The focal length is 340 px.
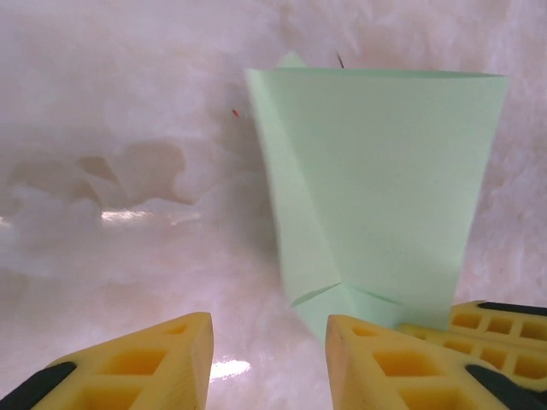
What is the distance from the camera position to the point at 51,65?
4.66 inches

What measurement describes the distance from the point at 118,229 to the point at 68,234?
0.017 metres

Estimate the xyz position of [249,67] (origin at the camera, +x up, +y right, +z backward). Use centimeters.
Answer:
(6.7, -0.9, -16.0)

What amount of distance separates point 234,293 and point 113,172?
0.075m

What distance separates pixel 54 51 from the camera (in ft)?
0.389

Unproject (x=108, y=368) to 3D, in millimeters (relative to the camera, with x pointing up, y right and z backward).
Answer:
(-32, -31, -66)

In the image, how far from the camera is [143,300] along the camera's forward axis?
136 millimetres

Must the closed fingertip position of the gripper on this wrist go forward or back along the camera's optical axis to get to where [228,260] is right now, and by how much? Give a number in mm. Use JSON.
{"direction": "forward", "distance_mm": 62}

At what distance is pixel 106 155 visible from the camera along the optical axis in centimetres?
12.8

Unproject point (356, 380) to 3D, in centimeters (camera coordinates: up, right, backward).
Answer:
(-3.4, 1.8, -6.6)

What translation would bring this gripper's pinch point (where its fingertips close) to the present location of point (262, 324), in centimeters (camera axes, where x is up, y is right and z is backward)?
(-2.3, -0.3, -7.1)

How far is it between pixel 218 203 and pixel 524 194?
1.019ft

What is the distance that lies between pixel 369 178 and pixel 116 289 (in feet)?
0.349

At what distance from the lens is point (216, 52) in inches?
5.94

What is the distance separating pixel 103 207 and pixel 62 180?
0.055ft

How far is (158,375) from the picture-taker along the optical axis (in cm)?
6.1

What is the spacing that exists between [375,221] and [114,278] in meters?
0.105

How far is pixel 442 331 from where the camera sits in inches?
4.99

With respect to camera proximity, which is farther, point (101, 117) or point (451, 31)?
point (451, 31)

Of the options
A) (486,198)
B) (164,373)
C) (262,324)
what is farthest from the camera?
(486,198)

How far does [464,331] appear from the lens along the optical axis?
12.3 cm

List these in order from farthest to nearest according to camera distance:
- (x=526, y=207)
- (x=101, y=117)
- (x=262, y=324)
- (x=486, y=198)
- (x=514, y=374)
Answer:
(x=526, y=207) → (x=486, y=198) → (x=262, y=324) → (x=101, y=117) → (x=514, y=374)

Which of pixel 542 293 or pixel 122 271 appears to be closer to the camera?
pixel 122 271

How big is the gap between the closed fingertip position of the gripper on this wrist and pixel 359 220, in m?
0.064

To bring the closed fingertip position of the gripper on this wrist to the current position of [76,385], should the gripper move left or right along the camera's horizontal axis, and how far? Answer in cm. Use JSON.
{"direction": "left", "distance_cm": 3.4}

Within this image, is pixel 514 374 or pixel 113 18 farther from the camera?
pixel 113 18

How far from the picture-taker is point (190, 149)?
0.145 metres
